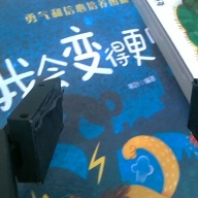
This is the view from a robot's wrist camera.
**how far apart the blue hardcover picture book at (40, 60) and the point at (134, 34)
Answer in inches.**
2.9 inches.

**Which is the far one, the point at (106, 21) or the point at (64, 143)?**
The point at (106, 21).

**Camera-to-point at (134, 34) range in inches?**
6.6 inches.

